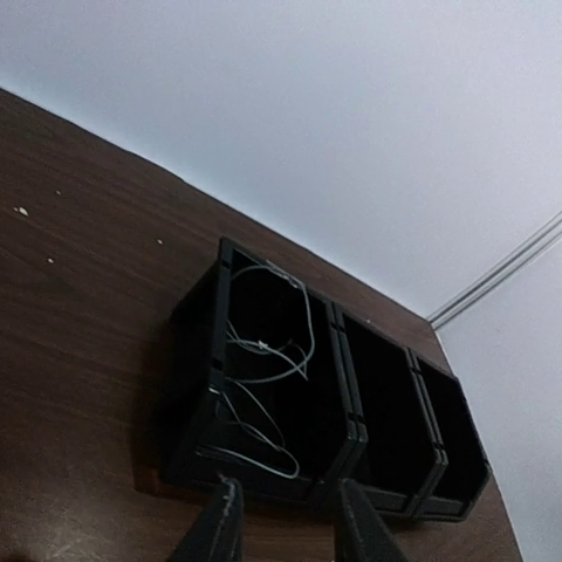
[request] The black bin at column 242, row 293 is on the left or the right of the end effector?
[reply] Going by the photo, left.
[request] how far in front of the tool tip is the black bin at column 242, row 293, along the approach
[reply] Approximately 24.1 cm.
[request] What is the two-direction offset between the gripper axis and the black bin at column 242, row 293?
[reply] Go 3.9 cm left and 5.1 cm down.
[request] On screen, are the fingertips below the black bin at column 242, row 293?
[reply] Yes.
